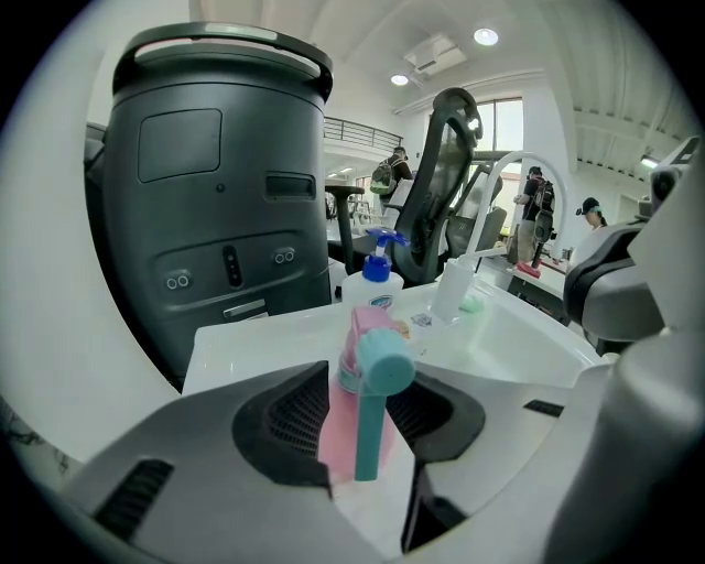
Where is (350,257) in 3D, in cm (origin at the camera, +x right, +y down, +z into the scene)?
(-0.9, -10.2, 67.9)

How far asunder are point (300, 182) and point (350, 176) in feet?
20.572

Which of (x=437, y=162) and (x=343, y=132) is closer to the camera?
(x=437, y=162)

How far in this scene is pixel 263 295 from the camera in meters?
0.367

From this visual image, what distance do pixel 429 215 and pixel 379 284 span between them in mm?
569

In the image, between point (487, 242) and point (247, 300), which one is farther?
point (487, 242)

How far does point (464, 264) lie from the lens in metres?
0.272

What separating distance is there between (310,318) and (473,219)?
1213 mm

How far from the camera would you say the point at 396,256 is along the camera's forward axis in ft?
1.879

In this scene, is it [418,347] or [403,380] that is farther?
[418,347]

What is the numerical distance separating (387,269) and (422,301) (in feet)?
0.669

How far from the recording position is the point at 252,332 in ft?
0.699

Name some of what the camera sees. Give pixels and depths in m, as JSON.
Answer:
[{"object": "office chair", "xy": [446, 165], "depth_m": 0.470}]

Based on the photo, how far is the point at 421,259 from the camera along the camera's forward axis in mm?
649

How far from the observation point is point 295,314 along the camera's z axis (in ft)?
0.823

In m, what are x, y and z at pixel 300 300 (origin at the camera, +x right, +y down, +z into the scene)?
(-0.148, 0.052, 0.453)

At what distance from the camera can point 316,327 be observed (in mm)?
241

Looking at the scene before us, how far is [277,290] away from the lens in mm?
387
